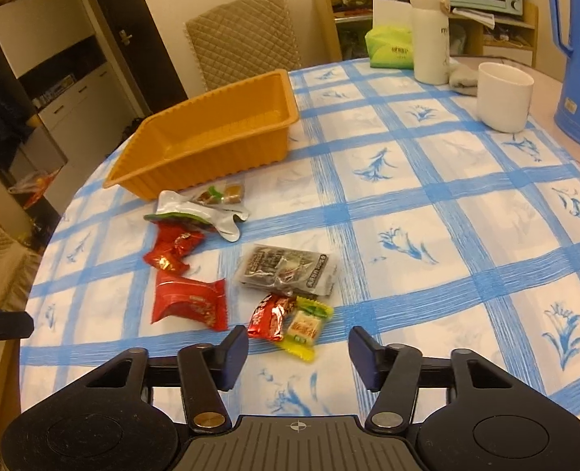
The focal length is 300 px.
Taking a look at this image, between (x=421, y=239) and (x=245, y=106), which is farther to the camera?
(x=245, y=106)

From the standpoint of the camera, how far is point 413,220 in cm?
27.3

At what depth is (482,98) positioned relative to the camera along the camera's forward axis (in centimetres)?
32.9

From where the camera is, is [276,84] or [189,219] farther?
[276,84]

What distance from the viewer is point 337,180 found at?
33.6 centimetres

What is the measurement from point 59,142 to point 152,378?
8.409 ft

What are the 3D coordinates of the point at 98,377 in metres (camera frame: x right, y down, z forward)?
(-0.055, 0.039, 0.066)

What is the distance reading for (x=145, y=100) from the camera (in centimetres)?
290.5

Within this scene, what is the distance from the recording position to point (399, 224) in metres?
0.27

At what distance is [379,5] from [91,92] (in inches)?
107.04

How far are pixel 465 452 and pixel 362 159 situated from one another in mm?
344

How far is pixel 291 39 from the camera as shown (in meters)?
1.06

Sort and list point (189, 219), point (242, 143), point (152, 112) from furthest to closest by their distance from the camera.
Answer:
1. point (152, 112)
2. point (242, 143)
3. point (189, 219)

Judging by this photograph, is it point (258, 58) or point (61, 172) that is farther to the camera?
point (61, 172)

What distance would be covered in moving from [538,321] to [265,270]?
0.765 ft

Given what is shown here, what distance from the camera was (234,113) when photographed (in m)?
0.49

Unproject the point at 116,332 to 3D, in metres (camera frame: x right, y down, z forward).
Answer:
(-0.185, 0.100, 0.272)

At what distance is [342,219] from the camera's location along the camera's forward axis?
0.968 ft

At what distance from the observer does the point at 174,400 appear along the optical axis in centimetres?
21.2

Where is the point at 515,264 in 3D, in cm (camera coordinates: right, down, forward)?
(19.8, 2.2, 21.2)

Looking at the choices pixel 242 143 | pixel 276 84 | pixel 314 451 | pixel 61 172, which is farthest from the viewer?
pixel 61 172

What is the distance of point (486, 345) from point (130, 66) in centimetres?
360.5

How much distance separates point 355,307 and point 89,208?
0.50 metres
